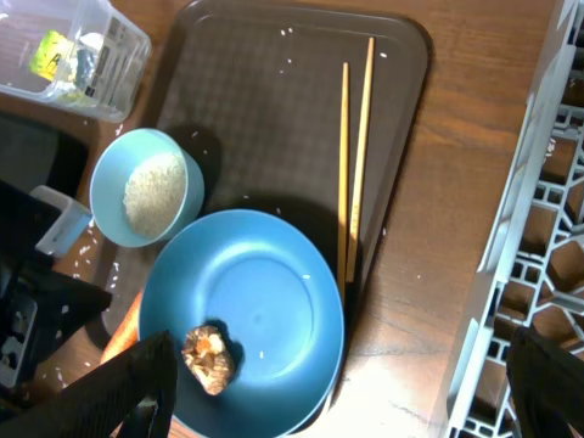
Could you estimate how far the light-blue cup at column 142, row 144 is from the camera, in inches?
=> 16.6 in
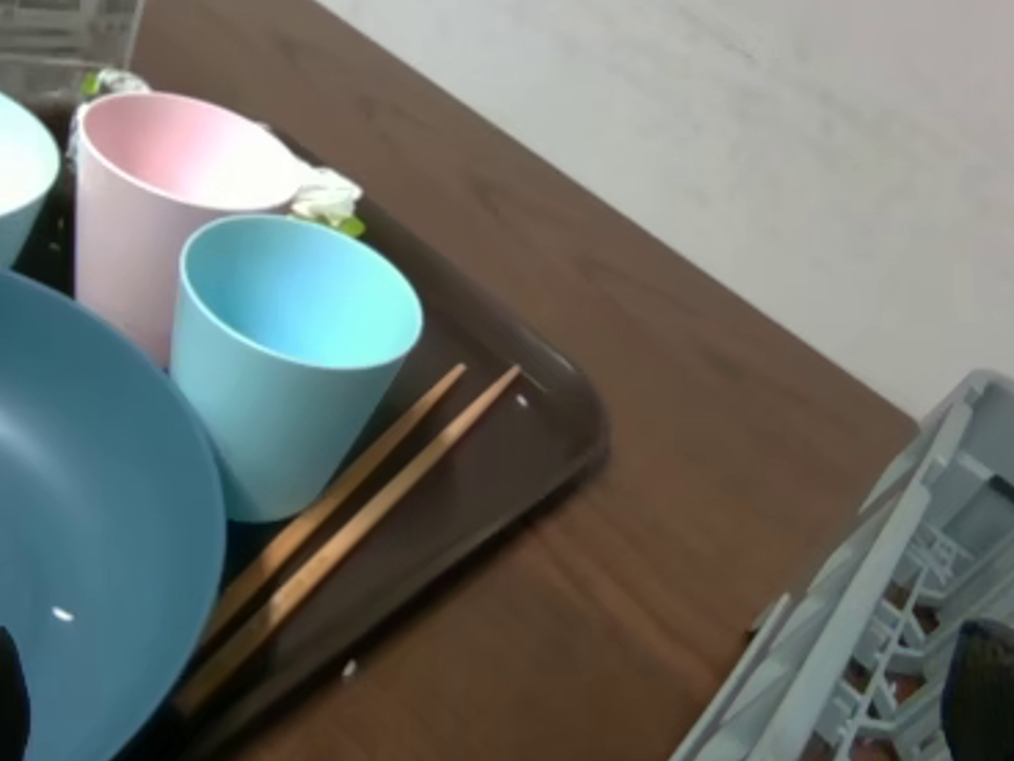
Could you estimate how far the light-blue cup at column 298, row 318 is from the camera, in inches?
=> 12.4 in
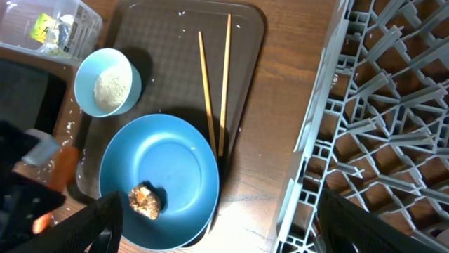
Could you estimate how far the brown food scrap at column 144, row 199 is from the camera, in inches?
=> 14.5 in
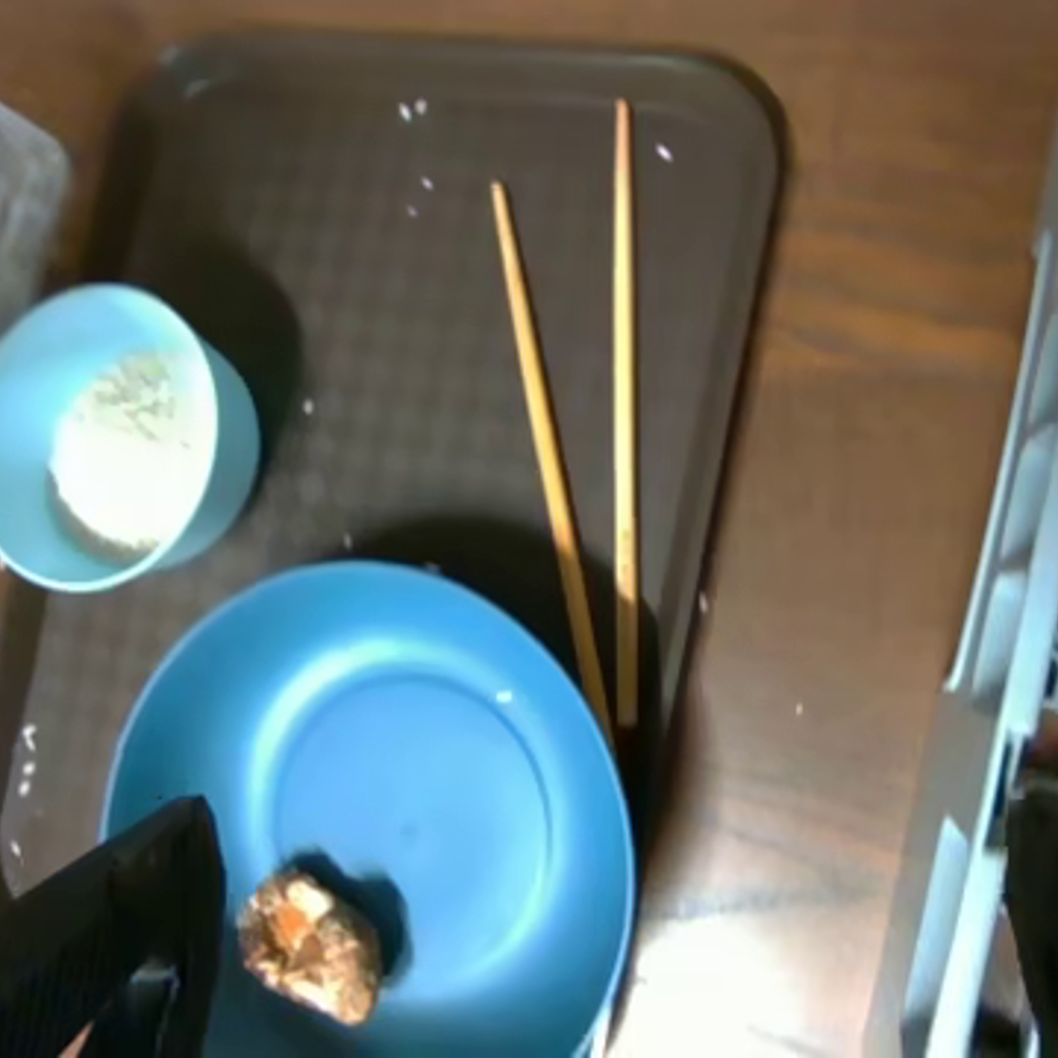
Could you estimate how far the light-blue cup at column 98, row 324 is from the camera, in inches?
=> 15.5 in
